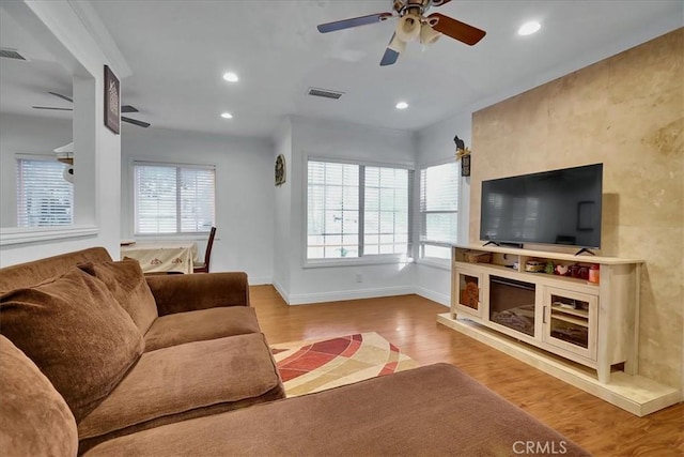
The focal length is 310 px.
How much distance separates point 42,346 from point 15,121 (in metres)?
5.18

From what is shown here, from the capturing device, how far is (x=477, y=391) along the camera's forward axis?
43.9 inches

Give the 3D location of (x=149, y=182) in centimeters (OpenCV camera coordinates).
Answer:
(-306, -73, 485)

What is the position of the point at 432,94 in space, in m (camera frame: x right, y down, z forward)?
(1.00, -1.48, 3.38)

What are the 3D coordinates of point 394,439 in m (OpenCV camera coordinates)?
(0.15, 0.59, 0.86)

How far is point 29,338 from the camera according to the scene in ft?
3.06

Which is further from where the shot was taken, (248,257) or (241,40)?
(248,257)

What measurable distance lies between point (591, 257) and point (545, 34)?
1.66 meters

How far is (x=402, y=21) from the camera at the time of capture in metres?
1.72

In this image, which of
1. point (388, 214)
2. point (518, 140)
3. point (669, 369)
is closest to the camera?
point (669, 369)

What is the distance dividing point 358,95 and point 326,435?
3.27m

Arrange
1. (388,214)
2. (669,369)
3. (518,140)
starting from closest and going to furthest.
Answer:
(669,369), (518,140), (388,214)

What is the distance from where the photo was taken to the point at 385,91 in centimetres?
330

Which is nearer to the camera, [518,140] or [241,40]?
[241,40]

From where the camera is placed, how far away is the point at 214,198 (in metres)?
5.19

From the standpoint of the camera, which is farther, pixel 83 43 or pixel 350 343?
pixel 350 343

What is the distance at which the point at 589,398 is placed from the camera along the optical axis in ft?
6.66

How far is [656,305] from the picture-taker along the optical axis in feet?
6.98

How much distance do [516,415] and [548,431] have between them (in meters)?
0.09

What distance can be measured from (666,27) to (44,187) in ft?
22.6

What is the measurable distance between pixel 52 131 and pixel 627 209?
6.73 meters

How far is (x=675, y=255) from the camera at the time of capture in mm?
2039

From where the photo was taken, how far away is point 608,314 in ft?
6.71
